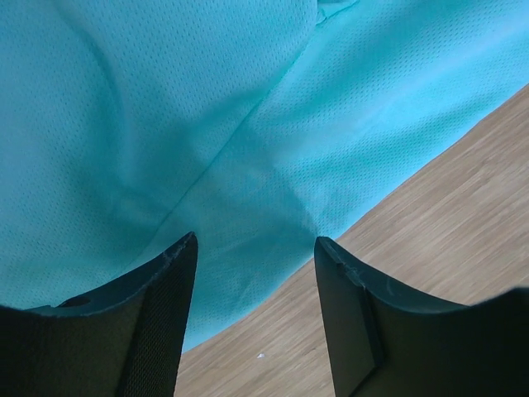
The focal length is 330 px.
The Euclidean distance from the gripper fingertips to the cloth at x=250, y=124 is 0.052 metres.
